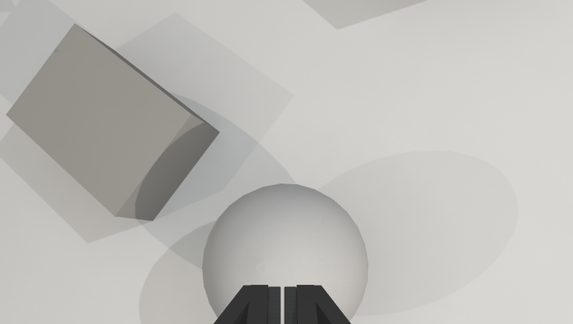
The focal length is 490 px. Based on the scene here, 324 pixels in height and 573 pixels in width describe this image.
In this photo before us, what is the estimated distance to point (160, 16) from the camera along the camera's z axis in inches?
9.24

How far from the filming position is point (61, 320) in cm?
21.9

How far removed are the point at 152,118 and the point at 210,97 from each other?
3.6 cm

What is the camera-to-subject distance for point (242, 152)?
212mm

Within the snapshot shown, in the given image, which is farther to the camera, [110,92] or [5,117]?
[5,117]

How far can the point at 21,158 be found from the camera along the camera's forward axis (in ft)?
0.787

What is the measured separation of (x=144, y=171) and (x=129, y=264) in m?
0.052

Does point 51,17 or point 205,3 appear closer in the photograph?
point 205,3

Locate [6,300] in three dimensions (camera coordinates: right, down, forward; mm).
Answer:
(-130, 65, 228)

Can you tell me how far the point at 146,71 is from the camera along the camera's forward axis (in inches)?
9.10

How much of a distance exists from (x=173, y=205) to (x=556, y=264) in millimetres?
153

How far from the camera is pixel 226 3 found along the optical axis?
0.227m

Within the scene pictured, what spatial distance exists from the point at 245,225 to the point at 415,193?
7.5 cm

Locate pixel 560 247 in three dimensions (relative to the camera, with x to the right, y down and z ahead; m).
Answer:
(0.098, 0.031, 0.175)

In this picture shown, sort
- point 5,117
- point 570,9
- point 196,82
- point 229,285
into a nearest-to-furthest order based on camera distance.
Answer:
point 229,285, point 570,9, point 196,82, point 5,117

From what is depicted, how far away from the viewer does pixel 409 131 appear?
0.196 m

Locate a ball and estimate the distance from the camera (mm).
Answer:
(285,247), 143 mm

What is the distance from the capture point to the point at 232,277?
14.6 cm

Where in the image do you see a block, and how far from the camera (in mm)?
(111,126), 196 mm
